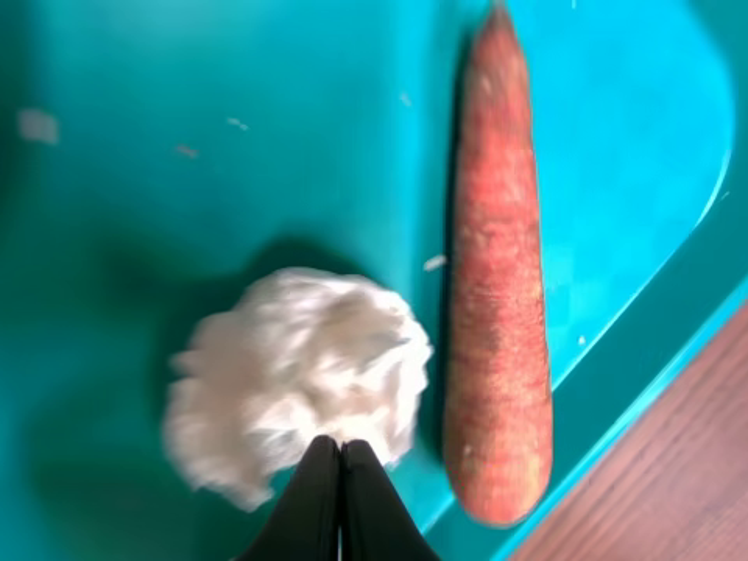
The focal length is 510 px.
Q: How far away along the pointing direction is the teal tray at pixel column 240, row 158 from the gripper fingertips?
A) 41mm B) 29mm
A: A
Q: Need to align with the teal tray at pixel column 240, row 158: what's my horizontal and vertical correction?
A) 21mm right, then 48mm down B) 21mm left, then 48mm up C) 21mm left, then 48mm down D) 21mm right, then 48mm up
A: B
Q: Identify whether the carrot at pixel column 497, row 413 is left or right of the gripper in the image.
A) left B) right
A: B
